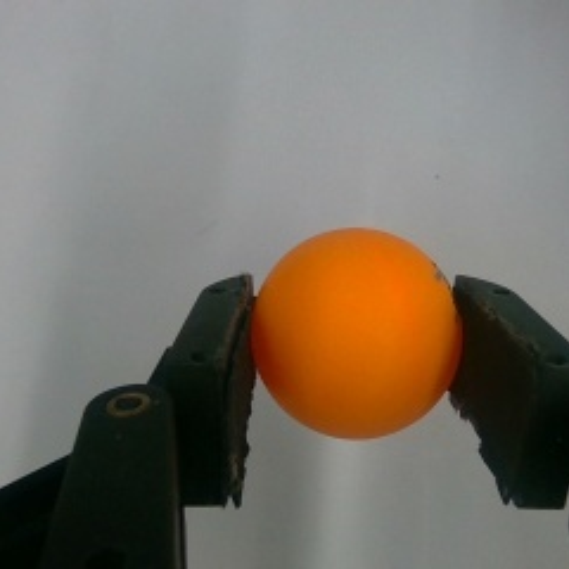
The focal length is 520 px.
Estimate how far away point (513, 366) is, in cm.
7.2
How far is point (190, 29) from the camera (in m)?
0.22
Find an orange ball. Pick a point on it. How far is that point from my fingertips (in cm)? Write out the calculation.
Where the fingertips would meet: pixel (352, 318), depth ≈ 11.4 cm
Orange ball: pixel (354, 316), depth ≈ 7.6 cm
Forward = object depth - fingertip depth = 7.6 - 11.4 = -3.8 cm
Right of the fingertips ≈ -0.3 cm
Down from the fingertips ≈ -0.3 cm
Distance = √(forward² + right² + down²) = √((-3.8)² + (-0.3)² + (-0.3)²) = 3.8 cm
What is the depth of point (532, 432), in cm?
6.8
